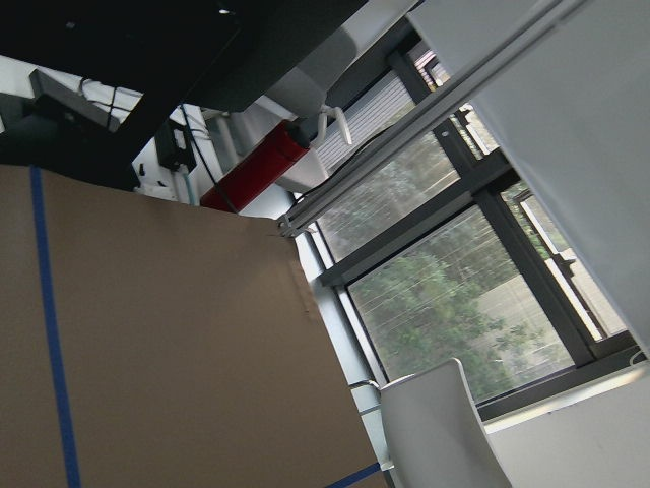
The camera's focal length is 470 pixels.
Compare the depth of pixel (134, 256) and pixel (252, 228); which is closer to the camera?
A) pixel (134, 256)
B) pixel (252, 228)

A

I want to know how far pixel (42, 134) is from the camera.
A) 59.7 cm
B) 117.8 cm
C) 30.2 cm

A

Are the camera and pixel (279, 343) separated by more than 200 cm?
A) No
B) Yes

A

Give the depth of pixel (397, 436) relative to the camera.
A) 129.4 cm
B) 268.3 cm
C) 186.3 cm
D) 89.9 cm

A

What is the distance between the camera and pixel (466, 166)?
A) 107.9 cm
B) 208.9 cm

B

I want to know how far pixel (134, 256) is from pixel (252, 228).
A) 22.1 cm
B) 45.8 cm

A

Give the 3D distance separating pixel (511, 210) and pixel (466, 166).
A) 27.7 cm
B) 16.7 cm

A

